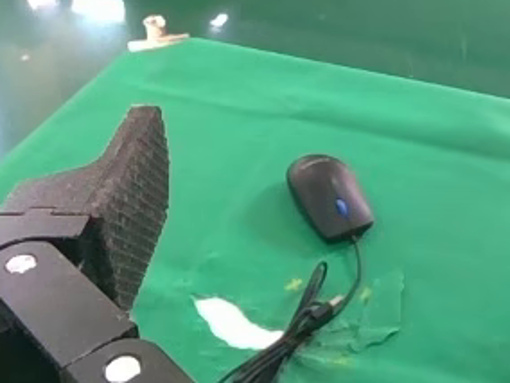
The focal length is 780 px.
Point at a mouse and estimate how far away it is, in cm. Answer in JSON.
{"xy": [320, 177], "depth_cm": 74.8}
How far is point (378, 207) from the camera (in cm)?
75.9
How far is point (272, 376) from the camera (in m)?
0.593
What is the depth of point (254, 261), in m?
0.692
